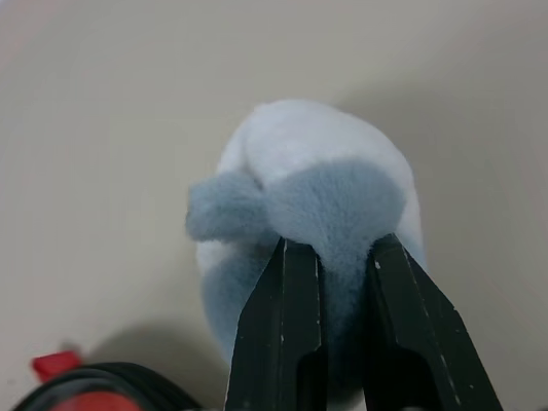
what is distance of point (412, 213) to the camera 0.089 m
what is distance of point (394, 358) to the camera 0.061 m
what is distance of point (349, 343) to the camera 0.073 m
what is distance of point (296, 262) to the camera 0.069 m
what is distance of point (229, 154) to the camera 0.108 m
